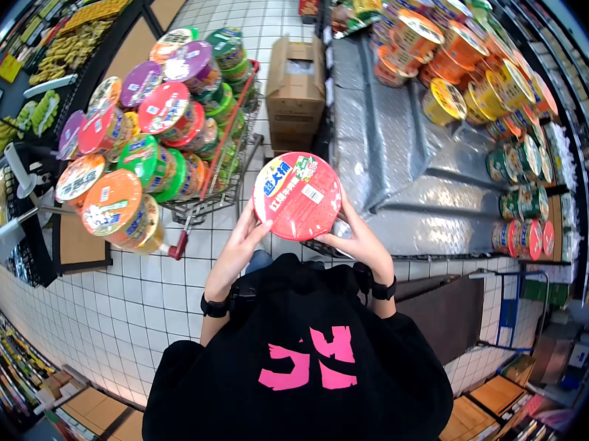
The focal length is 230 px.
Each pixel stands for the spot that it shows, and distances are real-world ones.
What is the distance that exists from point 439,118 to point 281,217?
2.045 feet

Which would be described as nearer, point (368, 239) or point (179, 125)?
point (368, 239)

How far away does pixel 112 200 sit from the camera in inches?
13.14

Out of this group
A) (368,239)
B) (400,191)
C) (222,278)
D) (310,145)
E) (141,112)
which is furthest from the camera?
(310,145)

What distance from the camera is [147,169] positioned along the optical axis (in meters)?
0.410

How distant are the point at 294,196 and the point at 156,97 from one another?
1.464ft

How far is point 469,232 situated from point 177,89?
41.50 inches

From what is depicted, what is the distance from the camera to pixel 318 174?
378mm

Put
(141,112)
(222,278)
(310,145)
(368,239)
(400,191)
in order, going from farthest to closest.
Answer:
(310,145) → (400,191) → (141,112) → (368,239) → (222,278)

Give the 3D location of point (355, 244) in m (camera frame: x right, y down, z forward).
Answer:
(0.099, 0.040, 0.359)

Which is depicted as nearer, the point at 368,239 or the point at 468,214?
the point at 368,239

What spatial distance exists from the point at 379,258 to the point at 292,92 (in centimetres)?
65.4

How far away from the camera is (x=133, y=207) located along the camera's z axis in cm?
33.5

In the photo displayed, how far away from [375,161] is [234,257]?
1.708 feet

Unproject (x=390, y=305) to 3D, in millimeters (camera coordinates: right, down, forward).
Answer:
(184, 162, 385)

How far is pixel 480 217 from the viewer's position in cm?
67.4

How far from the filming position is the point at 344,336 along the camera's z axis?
274 millimetres

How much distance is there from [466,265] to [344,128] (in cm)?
183.3

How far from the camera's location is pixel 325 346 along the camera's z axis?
257mm

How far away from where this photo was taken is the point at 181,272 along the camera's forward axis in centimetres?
146.7

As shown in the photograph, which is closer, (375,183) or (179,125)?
(179,125)

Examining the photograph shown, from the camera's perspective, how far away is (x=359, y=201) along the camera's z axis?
0.639m

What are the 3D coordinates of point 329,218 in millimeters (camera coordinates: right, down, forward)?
(57, -4, 375)
